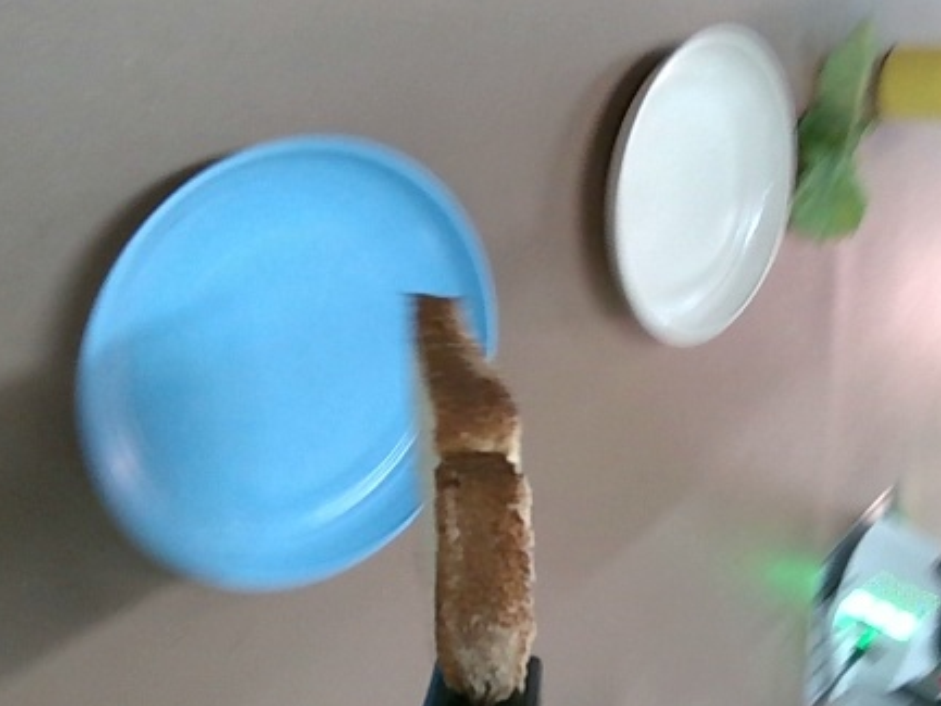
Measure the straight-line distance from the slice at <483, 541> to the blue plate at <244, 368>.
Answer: 10.2in
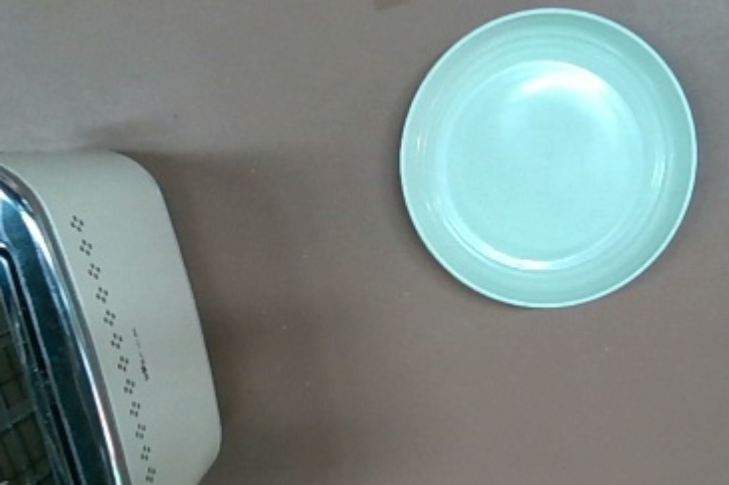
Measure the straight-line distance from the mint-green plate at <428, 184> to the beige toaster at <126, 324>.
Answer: 8.5in
